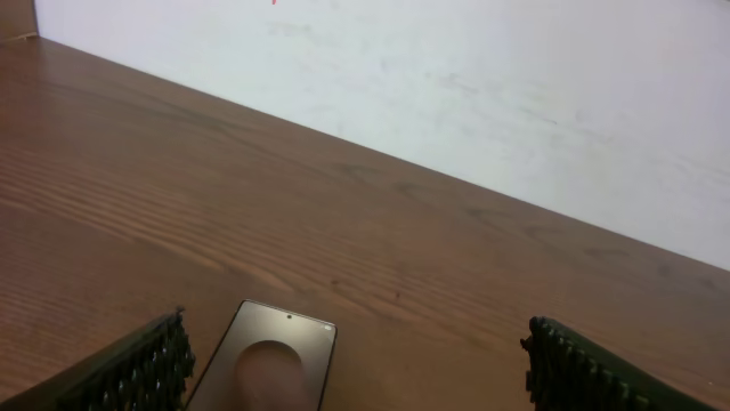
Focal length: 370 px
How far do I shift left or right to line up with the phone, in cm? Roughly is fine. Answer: left: 7
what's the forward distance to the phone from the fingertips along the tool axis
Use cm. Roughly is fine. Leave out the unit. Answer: 13
